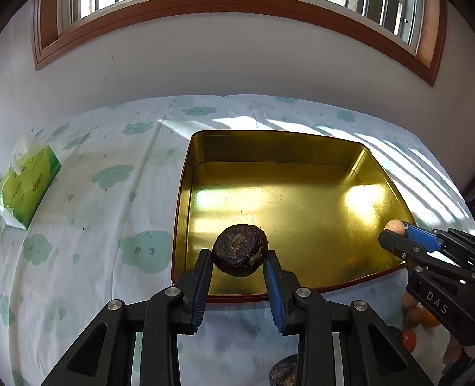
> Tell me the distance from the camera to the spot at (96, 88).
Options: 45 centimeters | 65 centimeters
45 centimeters
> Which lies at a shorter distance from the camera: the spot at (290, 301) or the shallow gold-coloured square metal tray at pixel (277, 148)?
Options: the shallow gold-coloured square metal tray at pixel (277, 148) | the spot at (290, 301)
the spot at (290, 301)
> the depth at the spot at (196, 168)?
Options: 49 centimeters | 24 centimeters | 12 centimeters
24 centimeters
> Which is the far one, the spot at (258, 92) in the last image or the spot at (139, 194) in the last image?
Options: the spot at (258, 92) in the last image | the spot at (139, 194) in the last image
the spot at (258, 92) in the last image
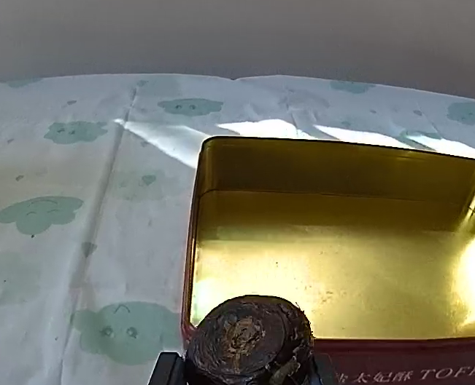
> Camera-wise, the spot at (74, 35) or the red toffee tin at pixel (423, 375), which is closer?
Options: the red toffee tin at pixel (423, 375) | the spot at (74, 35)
the red toffee tin at pixel (423, 375)
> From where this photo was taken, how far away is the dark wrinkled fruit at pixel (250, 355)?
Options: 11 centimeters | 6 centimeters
11 centimeters
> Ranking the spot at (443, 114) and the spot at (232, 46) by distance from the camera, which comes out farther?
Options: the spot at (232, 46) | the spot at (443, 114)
the spot at (232, 46)
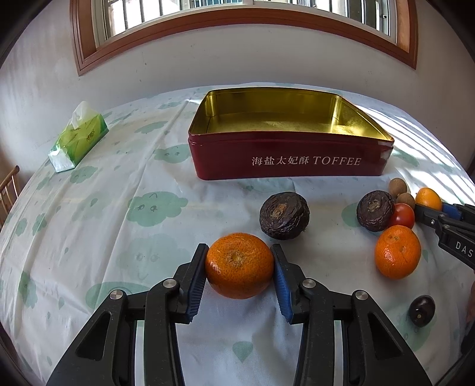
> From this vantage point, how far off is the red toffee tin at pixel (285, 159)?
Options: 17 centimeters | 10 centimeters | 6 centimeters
17 centimeters
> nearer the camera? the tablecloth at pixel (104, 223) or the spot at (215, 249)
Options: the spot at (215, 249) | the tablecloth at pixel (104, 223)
the spot at (215, 249)
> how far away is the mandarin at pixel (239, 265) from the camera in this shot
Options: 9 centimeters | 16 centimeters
9 centimeters
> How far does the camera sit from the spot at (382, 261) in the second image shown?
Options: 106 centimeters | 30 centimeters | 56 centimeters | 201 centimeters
30 centimeters
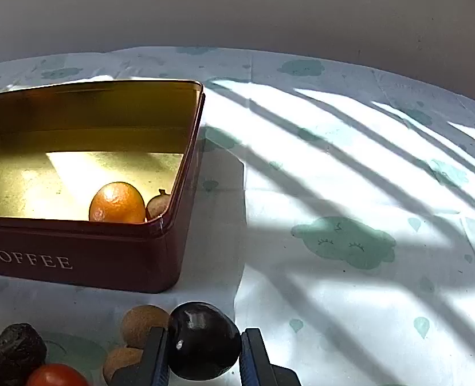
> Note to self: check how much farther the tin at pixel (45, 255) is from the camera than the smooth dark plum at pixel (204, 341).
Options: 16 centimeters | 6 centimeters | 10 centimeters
6 centimeters
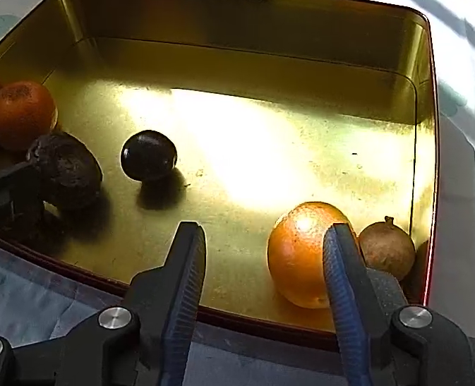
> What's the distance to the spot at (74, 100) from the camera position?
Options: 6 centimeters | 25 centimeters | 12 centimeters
25 centimeters
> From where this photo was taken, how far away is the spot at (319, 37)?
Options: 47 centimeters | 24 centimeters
24 centimeters
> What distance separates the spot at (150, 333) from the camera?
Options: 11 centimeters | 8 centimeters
8 centimeters
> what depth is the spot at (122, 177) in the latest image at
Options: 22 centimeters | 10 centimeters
22 centimeters
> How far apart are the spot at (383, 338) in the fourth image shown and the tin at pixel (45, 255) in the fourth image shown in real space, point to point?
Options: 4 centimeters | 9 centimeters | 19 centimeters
19 centimeters
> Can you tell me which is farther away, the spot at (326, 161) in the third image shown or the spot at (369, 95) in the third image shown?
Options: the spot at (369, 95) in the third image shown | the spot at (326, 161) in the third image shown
the spot at (369, 95) in the third image shown
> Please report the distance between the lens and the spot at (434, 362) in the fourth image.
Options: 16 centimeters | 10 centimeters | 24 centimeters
16 centimeters
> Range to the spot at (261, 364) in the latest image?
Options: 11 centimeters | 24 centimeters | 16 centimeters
16 centimeters
